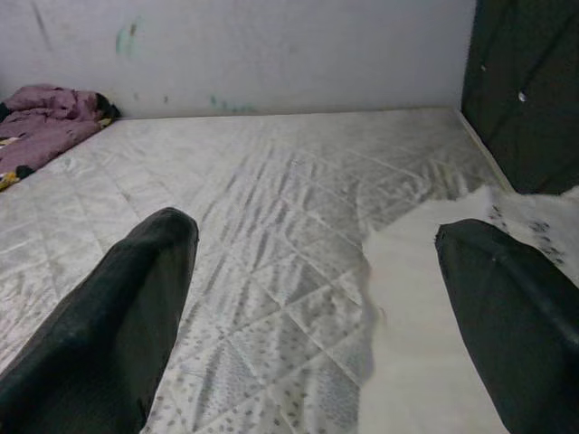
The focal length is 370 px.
> The surface at 273,164 nearer to the lens than the surface at 268,22? Return JSON.
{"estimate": true}
> Along the viewing direction, how far away is the surface at 251,140 (centimetres)? Round it. Return JSON.
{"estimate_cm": 113}
> Please estimate how far the surface at 495,36 lies from the surface at 386,201. [centimetres] Round it. Return JSON.
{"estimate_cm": 50}
> Tell me how far it is between the surface at 449,397 and the surface at 251,140. [centimetres] Round it. Return JSON.
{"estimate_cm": 94}
> Not the pixel distance, the real one: how far is the surface at 273,164 from the surface at 268,22 (centimetres)? Round it. Return JSON.
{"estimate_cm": 52}
